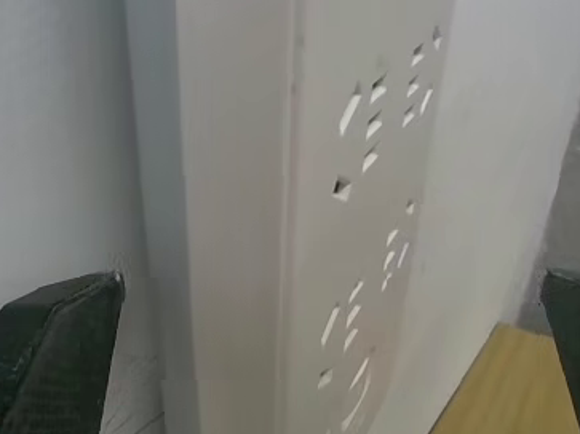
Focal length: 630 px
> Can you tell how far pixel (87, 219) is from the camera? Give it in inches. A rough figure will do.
~4 inches
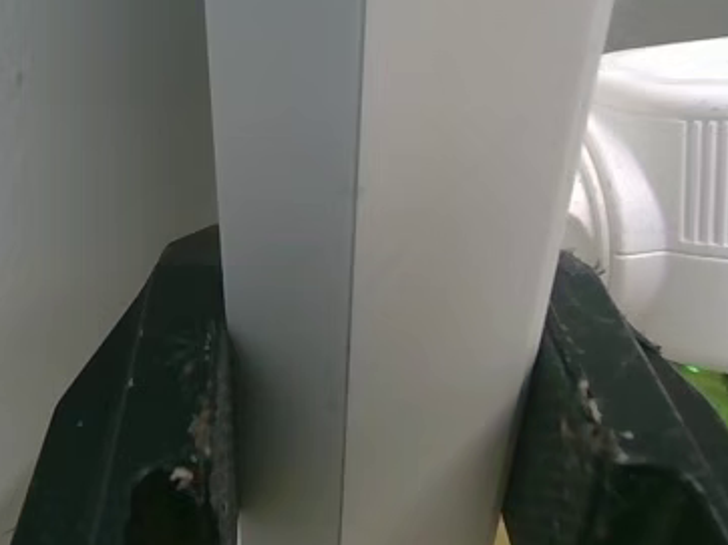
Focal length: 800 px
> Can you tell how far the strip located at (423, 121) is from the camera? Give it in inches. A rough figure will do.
~2 inches
